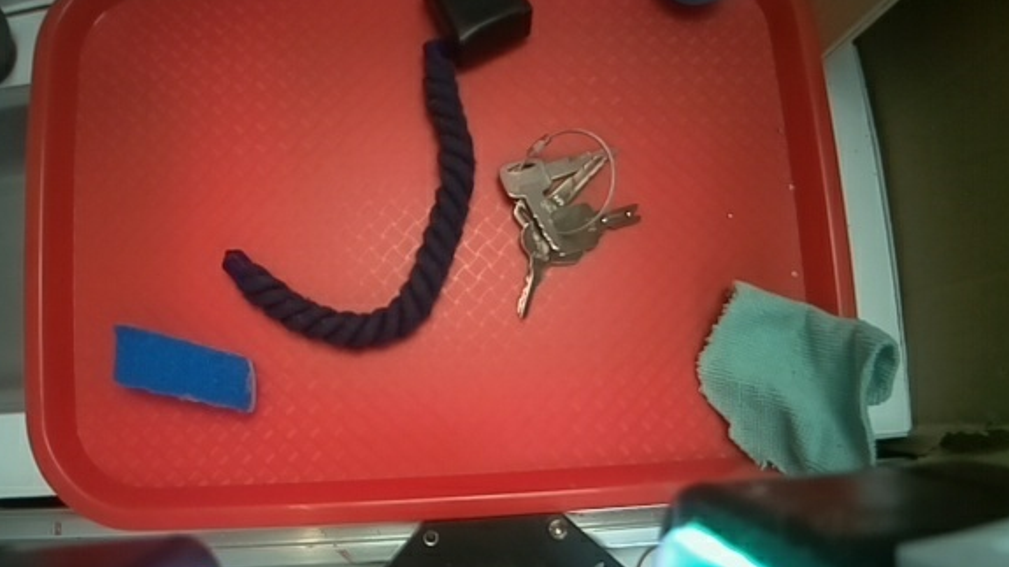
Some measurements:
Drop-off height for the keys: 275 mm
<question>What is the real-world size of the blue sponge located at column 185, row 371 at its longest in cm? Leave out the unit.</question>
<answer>7.2</answer>
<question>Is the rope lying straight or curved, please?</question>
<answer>It is curved.</answer>
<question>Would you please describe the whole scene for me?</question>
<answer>A tray seen from above holds a bunch of keys, a dark twisted rope, a blue rectangular piece that looks like a sponge, and a greenish cloth lying over its edge. A black object sits at the top of the tray, and parts of what looks like a gripper show at the bottom of the view.</answer>
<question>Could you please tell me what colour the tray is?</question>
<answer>The tray is red.</answer>
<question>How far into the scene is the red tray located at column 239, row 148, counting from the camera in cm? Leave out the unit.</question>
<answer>30.2</answer>
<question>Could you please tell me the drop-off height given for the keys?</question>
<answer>275 mm</answer>
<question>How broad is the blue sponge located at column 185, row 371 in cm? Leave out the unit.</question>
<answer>2.8</answer>
